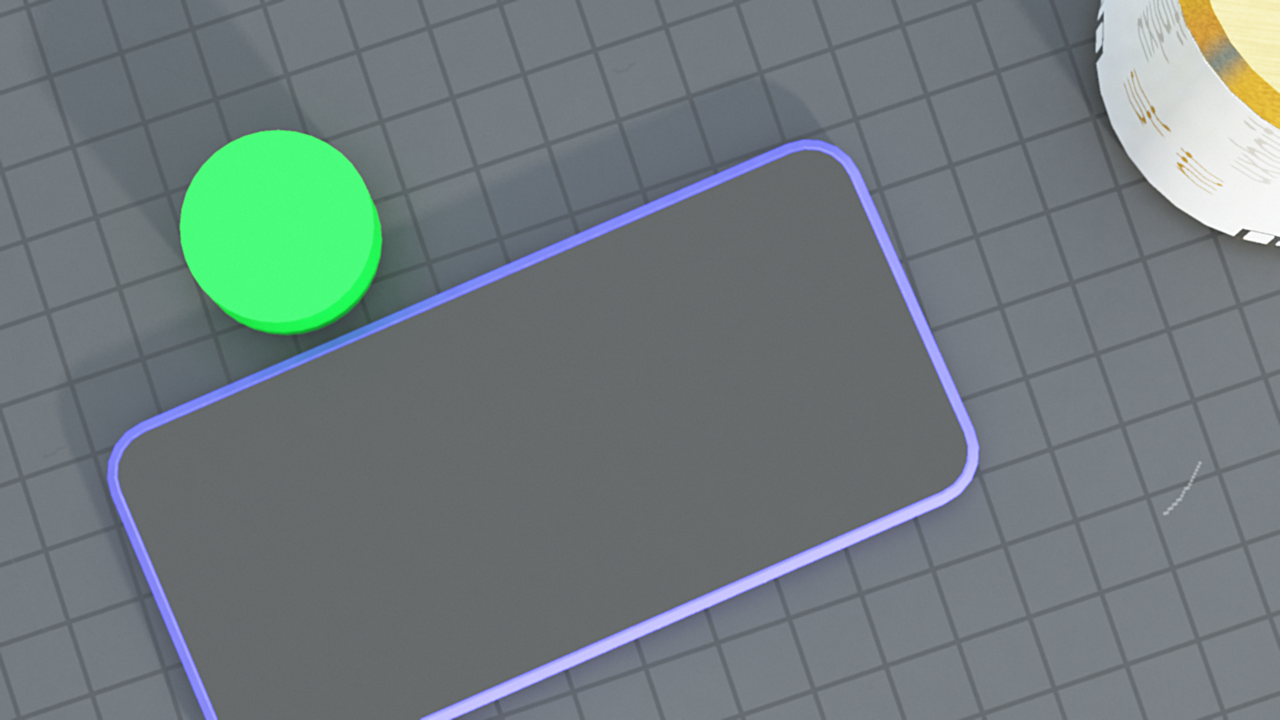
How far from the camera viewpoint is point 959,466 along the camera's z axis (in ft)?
2.376

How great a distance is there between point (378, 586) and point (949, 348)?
0.115 meters

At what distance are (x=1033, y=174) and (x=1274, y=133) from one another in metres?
0.106

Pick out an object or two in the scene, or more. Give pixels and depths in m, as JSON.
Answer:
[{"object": "cylinder", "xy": [281, 232], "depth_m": 0.716}]

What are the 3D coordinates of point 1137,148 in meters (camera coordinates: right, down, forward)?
(0.091, -0.039, 0.722)

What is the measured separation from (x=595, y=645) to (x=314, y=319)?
0.079m

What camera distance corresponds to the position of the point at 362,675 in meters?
0.720

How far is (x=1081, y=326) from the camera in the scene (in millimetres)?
735

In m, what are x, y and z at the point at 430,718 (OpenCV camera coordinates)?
(-0.038, 0.065, 0.720)

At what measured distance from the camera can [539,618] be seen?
28.40 inches

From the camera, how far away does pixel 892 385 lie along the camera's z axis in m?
0.726

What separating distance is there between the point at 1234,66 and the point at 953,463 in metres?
0.121

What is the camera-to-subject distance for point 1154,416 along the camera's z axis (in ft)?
2.406

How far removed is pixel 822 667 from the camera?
28.69 inches

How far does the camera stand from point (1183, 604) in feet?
2.395
